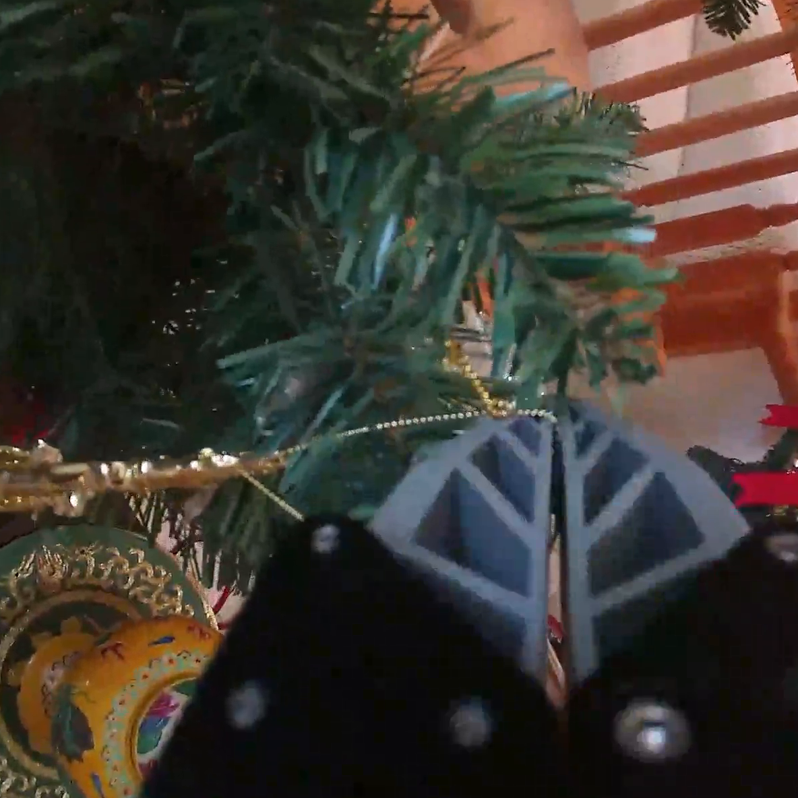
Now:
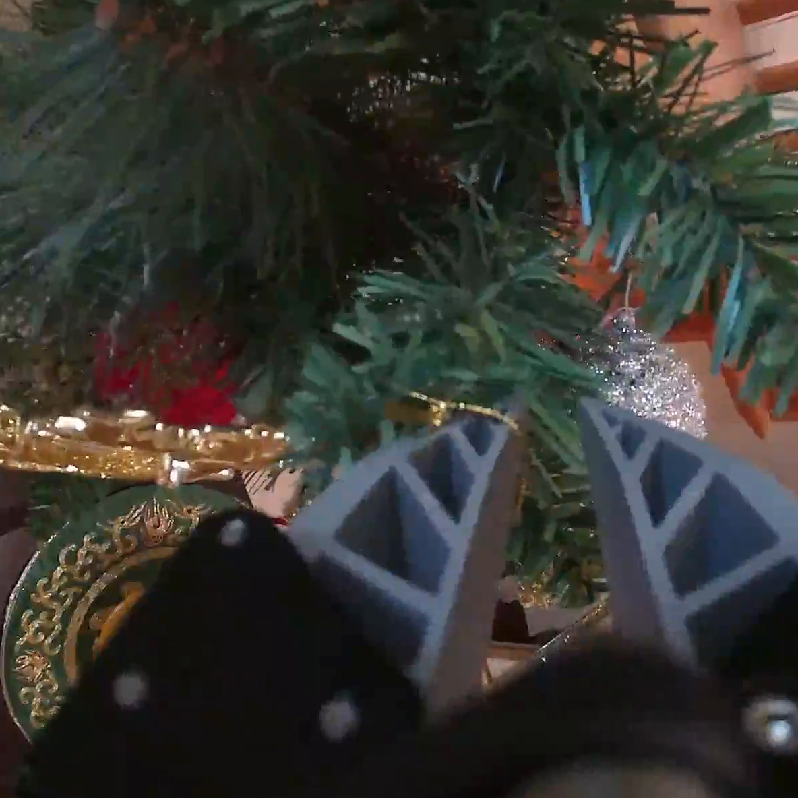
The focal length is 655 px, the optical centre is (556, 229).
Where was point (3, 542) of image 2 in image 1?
out of view
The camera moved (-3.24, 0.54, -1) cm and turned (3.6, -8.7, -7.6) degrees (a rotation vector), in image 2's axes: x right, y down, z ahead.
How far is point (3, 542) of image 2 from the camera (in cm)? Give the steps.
In image 1: out of view, so can't triangulate
Depth ≈ 39.8 cm
